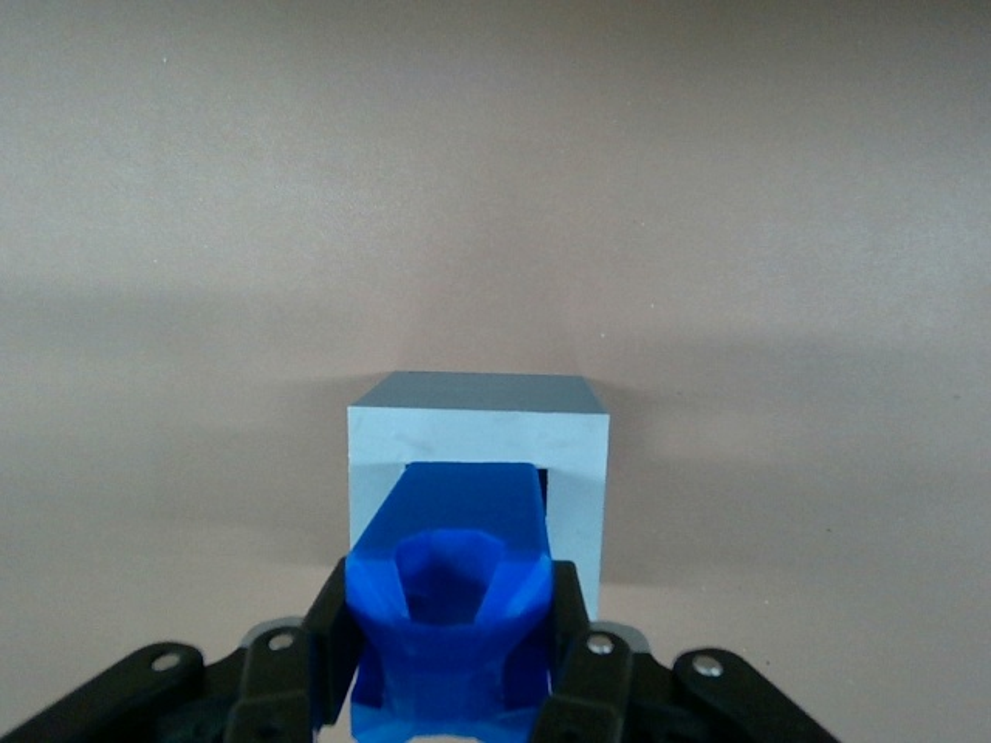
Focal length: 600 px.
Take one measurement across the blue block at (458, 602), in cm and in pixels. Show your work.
True size ~ 4.3 cm
Opposite edges: (347, 602), (550, 602)
Size in the image = 550 - 347 = 203 px
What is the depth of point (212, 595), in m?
0.300
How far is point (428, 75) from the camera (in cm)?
26.0
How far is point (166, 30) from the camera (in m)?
0.257
